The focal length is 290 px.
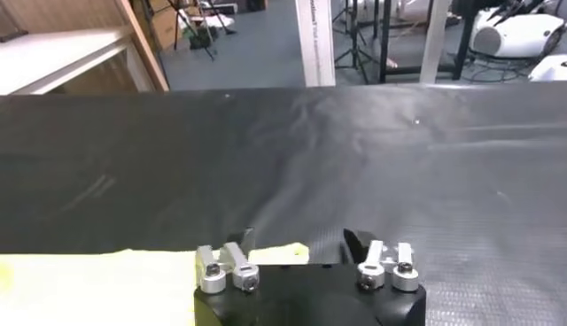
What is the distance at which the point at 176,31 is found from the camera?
11.970 ft

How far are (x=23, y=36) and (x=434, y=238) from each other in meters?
1.673

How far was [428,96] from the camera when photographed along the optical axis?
0.386m

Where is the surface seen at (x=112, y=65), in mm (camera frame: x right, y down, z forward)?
(-808, -482, 1359)

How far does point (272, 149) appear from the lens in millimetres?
347

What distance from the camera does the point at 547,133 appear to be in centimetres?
29.8

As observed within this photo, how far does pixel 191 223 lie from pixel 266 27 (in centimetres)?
397.3

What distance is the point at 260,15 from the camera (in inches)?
168.03

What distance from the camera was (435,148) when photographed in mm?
307

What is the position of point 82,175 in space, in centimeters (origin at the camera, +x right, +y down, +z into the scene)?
(-25.3, 1.0, 36.1)

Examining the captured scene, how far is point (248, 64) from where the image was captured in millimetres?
2834

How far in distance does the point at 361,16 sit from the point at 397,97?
3.239 meters

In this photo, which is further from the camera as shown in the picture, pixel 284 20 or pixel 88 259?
pixel 284 20

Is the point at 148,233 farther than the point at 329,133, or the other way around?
the point at 329,133

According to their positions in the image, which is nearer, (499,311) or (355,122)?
(499,311)

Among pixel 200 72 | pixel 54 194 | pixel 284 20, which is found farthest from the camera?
pixel 284 20

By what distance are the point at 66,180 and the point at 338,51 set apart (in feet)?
9.050

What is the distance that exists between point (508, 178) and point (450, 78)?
2.097m

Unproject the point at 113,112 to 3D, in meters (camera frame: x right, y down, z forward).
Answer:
(-0.288, -0.094, 0.488)

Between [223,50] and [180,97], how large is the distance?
3.078 meters

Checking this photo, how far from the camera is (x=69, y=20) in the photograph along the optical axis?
1338mm

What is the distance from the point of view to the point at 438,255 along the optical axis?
217 mm

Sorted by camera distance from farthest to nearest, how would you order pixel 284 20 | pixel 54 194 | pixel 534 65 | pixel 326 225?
1. pixel 284 20
2. pixel 534 65
3. pixel 54 194
4. pixel 326 225
